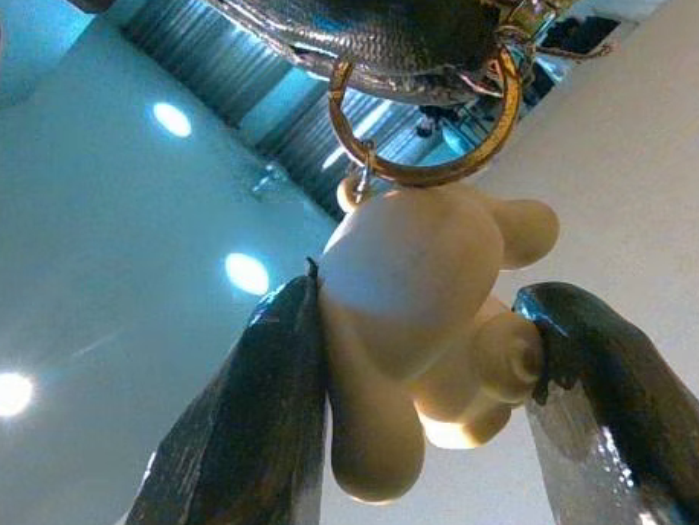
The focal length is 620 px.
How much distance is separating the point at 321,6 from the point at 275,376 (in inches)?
1.79

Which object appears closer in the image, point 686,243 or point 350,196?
point 350,196

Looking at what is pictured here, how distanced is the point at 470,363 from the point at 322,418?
21 millimetres

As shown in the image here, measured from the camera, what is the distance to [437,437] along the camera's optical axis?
9.3cm

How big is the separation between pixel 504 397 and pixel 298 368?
3.0cm

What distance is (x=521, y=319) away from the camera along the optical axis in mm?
86

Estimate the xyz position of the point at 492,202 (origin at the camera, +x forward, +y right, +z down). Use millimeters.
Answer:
(93, 22, -9)

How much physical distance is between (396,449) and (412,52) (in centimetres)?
5.3

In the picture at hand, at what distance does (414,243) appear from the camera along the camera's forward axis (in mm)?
87

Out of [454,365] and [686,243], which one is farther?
[686,243]

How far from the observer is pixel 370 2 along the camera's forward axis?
75 millimetres

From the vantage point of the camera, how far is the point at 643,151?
56.4 cm

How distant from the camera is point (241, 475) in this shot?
0.212 feet

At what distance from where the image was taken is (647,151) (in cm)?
55.8

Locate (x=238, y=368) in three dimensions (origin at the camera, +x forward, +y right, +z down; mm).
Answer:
(73, -13, 12)

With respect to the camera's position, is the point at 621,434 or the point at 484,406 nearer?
the point at 621,434

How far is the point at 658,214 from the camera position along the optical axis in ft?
1.656
